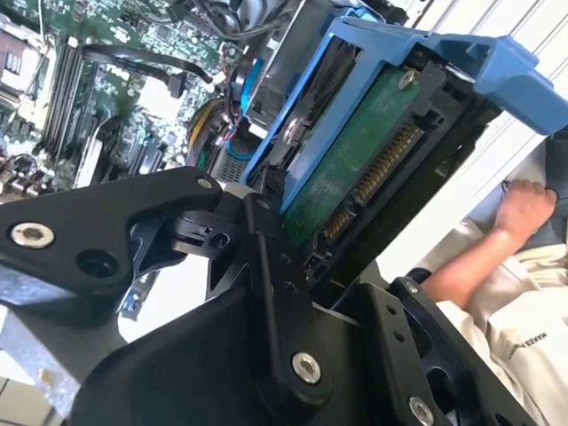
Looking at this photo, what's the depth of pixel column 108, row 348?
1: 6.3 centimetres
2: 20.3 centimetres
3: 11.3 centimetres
1
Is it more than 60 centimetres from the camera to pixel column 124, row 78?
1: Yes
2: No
2
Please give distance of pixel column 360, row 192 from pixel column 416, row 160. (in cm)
1.8 centimetres.
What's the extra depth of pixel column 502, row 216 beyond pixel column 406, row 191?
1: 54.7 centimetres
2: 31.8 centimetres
1
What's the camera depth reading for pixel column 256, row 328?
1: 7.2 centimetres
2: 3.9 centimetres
1
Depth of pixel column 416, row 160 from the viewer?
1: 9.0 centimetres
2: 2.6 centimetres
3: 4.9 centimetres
1
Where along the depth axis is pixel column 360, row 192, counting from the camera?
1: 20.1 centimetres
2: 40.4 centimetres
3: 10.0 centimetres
3
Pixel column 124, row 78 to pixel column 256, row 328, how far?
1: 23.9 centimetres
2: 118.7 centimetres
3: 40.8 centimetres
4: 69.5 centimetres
3
